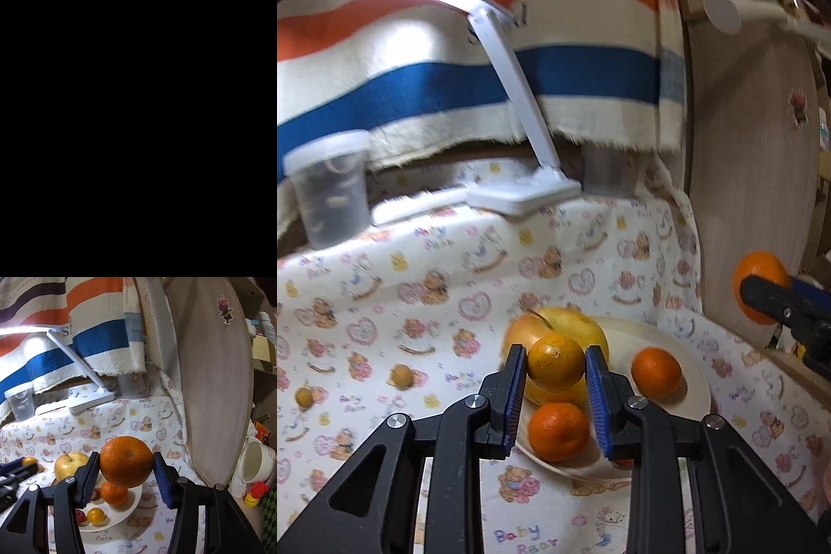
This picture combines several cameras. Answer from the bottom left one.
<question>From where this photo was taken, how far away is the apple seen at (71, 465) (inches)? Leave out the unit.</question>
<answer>8.0</answer>
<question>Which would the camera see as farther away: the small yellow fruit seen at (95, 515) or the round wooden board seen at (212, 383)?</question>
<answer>round wooden board</answer>
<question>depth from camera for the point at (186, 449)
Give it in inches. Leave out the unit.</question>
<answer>12.1</answer>
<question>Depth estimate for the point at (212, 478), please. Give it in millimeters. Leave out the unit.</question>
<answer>229</answer>
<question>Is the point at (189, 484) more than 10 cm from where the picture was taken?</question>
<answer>No</answer>
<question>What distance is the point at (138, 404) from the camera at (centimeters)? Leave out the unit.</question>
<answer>32.7</answer>
